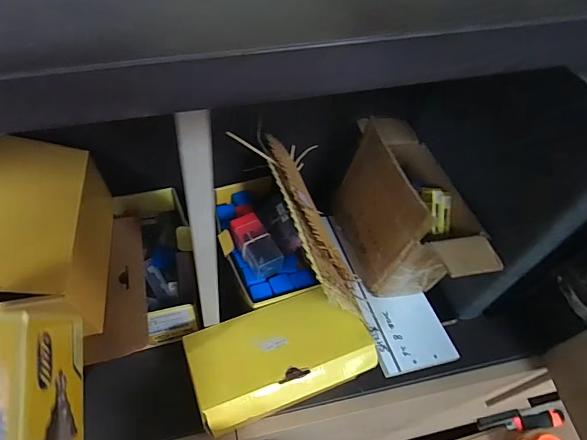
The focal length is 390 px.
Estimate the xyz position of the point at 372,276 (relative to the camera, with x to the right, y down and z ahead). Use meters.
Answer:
(0.105, 0.077, 0.535)

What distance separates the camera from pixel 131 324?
1.405 feet

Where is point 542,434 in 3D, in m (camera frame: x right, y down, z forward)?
(0.624, 0.543, 1.049)

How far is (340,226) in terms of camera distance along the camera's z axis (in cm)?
59.8

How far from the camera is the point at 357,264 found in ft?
1.862

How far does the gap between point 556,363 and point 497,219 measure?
20.5 cm

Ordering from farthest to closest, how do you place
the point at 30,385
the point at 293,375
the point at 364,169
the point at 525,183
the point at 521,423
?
the point at 521,423 > the point at 364,169 > the point at 525,183 > the point at 293,375 > the point at 30,385

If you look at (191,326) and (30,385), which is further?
(191,326)

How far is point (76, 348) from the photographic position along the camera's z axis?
0.303 metres

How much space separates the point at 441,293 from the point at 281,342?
288mm

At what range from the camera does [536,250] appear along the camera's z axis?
1.498ft

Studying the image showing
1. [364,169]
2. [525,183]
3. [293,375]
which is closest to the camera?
[293,375]

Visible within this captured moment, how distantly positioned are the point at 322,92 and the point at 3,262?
1.148ft

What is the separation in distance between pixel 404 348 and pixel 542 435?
809 millimetres

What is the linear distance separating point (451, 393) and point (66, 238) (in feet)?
2.059

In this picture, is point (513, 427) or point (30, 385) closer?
point (30, 385)

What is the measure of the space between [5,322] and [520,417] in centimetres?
124.7

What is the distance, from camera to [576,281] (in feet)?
1.618

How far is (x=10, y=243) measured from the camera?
1.134 ft

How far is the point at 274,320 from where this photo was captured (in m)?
0.451

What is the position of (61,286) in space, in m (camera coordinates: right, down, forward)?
(-0.218, 0.063, 0.345)

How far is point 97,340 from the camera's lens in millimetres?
410

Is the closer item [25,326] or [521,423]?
[25,326]
